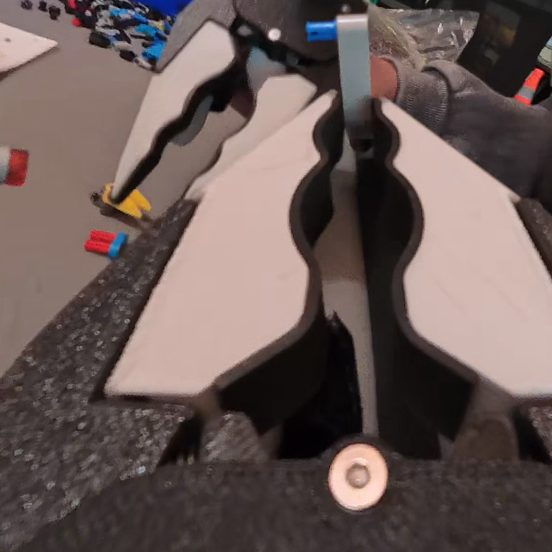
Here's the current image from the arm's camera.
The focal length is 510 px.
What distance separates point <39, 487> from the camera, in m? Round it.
I'd estimate 0.07 m.
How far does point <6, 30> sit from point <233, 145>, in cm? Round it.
Estimated: 28 cm.
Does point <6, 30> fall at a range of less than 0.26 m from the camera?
no
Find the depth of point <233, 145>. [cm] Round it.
It's about 25 cm away.
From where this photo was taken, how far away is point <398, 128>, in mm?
Around 109 mm.
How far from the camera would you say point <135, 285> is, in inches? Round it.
Around 3 in.
